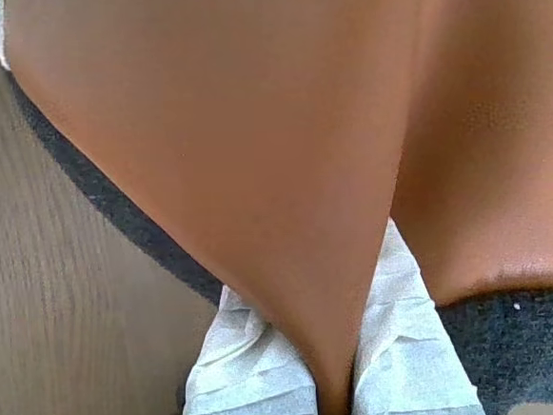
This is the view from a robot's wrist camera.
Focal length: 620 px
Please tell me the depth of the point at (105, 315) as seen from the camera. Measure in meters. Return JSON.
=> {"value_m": 0.558}
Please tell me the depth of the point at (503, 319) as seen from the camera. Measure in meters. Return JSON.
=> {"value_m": 0.124}
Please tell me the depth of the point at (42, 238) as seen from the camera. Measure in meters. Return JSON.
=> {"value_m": 0.523}
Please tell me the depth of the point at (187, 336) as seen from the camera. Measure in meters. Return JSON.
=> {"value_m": 0.599}
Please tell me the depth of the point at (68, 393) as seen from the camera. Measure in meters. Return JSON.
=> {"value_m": 0.549}
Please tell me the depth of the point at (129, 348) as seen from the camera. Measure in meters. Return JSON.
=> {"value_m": 0.573}
